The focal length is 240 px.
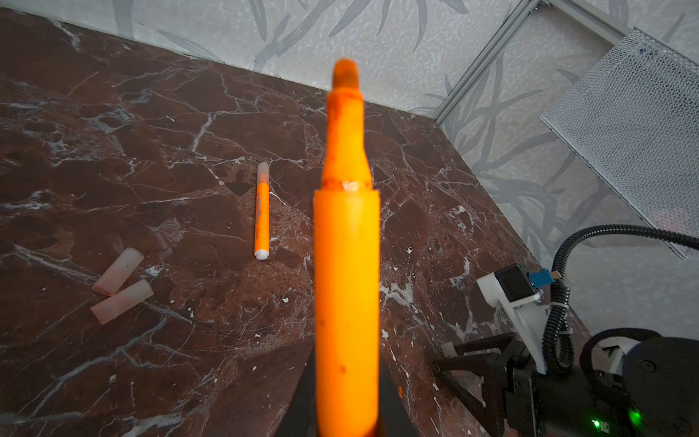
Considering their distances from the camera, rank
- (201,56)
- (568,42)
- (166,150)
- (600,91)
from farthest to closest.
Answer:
1. (568,42)
2. (600,91)
3. (201,56)
4. (166,150)

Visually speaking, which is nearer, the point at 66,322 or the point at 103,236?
the point at 66,322

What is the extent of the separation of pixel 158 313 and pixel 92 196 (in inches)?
5.04

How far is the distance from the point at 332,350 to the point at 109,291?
0.783 feet

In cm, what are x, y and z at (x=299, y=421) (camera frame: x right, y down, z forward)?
(-1.2, 4.8, 6.1)

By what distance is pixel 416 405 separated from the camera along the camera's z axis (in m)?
0.270

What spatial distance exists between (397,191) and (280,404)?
0.367 metres

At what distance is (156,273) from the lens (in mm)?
225

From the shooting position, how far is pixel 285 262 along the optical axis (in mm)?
290

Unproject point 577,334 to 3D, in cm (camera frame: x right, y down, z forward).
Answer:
(46.9, 22.4, 50.2)

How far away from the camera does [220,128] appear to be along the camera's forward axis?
0.356 metres

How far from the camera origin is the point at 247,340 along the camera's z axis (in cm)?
22.9

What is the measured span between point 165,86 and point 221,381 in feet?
1.213

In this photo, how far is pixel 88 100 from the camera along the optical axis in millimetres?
285

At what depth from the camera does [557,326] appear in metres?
0.218

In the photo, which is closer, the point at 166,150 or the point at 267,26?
the point at 166,150

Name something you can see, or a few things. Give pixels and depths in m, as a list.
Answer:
- orange pen [346, 283]: 0.052 m
- pen caps [123, 300]: 0.196 m

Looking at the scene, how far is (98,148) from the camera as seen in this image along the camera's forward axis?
10.28 inches
